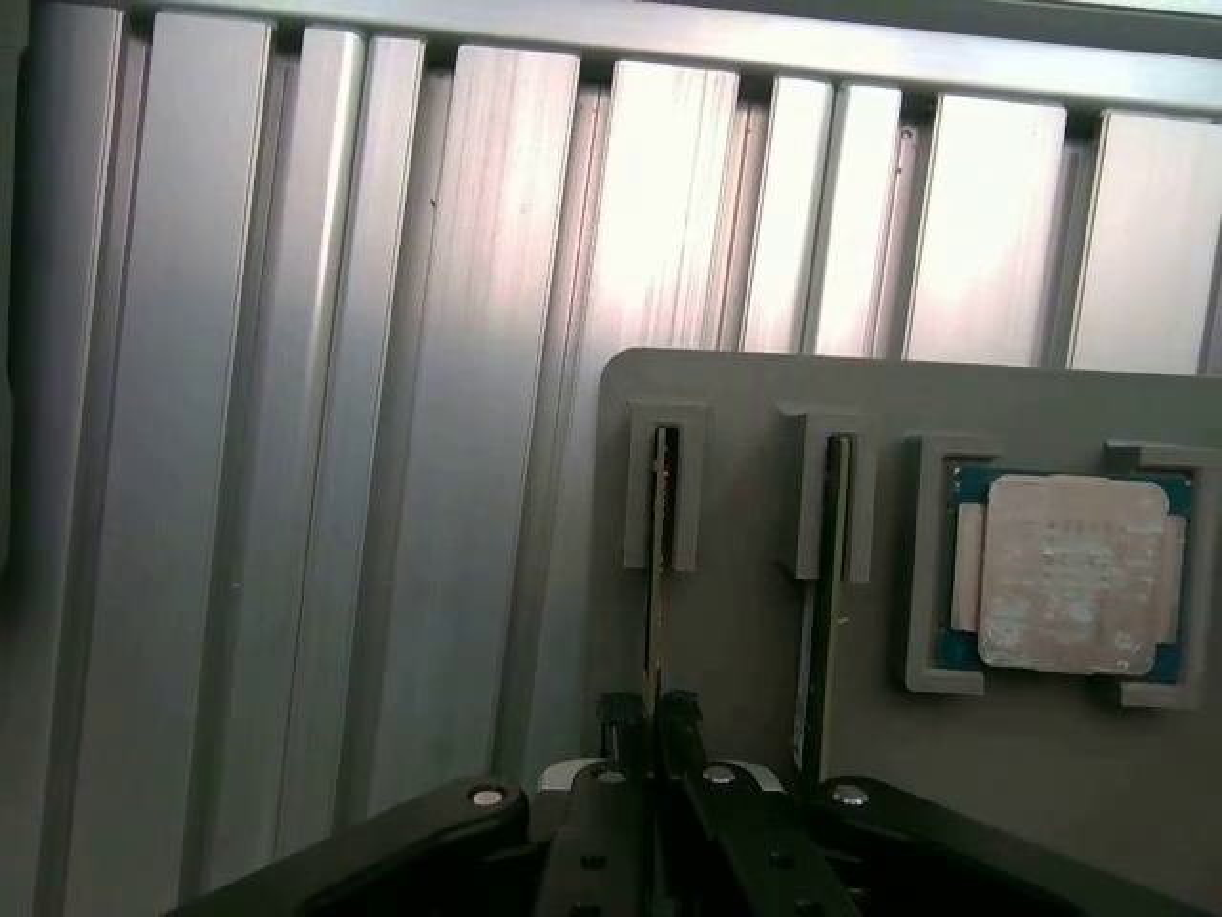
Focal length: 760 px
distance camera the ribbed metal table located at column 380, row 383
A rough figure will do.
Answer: Close to 19 centimeters.
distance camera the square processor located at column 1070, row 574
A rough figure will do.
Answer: Close to 16 centimeters.
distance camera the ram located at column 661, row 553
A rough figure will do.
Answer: Close to 16 centimeters.
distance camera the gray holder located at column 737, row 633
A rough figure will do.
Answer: Close to 18 centimeters.
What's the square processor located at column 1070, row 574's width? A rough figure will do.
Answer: 5 centimeters
